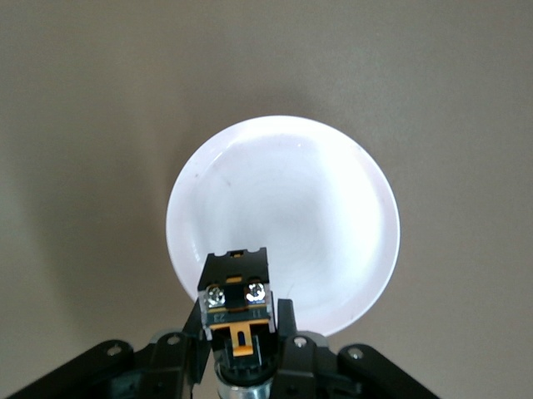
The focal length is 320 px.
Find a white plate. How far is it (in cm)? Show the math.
Position in the image: (286, 184)
Endpoints: (173, 187), (397, 251)
Apparent span = √((397 − 173)² + (251 − 187)²) = 233 px
Real span ≈ 18.4 cm
Depth = focal length × real span ÷ apparent span = 320 × 18.4 ÷ 233 = 25.3 cm
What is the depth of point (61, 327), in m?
0.32
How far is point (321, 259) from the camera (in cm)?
26.5
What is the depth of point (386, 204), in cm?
24.3
